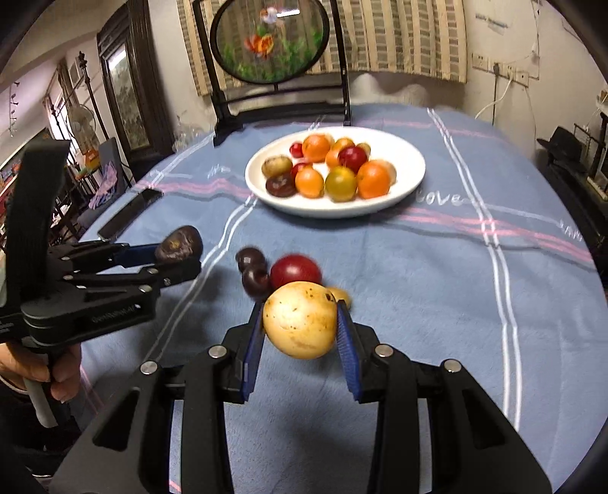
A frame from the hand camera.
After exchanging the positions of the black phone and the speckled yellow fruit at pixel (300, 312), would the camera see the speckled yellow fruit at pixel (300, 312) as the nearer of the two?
no
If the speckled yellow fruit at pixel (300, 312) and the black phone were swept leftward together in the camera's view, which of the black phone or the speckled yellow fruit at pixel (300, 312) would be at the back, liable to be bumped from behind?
the speckled yellow fruit
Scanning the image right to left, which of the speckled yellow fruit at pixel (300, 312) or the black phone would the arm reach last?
the black phone
